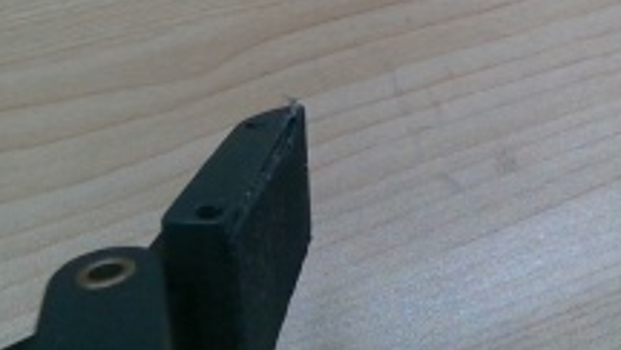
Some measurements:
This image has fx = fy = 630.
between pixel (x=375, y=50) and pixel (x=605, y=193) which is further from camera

pixel (x=375, y=50)

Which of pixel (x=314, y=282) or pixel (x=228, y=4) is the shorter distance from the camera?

pixel (x=314, y=282)

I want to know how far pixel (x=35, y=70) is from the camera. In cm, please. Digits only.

18.6

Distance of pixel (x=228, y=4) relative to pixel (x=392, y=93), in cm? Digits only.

5.8

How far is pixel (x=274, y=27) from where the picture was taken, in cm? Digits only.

18.6

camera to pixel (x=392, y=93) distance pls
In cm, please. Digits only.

17.2

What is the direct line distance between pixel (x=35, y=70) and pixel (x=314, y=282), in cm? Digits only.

10.0

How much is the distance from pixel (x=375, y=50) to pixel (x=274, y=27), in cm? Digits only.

3.1

